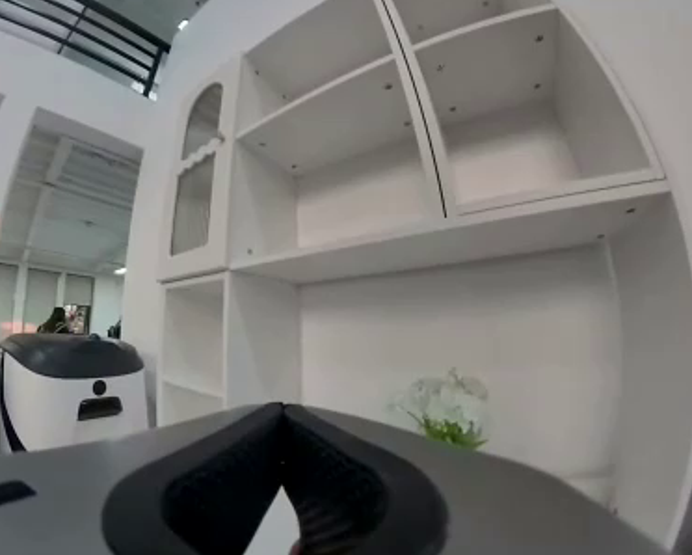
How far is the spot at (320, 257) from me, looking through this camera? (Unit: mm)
About 471 millimeters.

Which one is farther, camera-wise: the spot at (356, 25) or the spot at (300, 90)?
The spot at (300, 90).

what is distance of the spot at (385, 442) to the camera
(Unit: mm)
About 83 millimeters.

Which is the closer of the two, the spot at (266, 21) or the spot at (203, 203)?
The spot at (203, 203).

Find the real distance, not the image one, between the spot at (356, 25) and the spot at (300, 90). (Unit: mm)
About 275 millimeters.

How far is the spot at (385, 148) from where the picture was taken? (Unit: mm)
About 677 millimeters.

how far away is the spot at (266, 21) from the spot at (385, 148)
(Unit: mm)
About 1098 millimeters.

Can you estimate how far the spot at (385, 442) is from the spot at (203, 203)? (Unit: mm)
About 657 millimeters.

